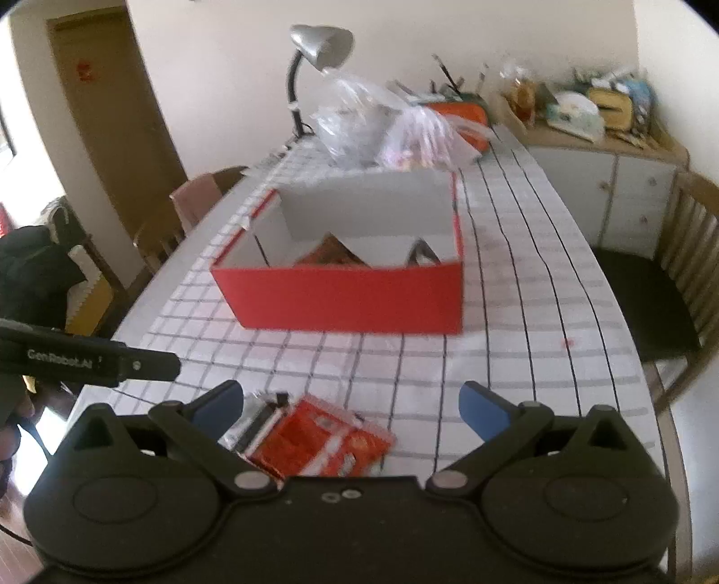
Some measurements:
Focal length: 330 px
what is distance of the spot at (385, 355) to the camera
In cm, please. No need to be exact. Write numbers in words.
Thirty-five centimetres.
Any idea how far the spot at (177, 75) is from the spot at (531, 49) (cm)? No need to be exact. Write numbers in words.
One hundred twenty-three centimetres.
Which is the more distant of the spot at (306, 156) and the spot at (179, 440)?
The spot at (306, 156).
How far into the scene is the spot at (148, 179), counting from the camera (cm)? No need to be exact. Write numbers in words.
Two hundred six centimetres.
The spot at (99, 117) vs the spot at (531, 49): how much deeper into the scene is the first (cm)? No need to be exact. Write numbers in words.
Seventy-eight centimetres.
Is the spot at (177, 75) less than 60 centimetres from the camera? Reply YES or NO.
NO.
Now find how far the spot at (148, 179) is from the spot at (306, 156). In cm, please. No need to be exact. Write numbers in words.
One hundred ninety-three centimetres.
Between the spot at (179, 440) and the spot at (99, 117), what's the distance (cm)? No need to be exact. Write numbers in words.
Two hundred fifty-two centimetres.
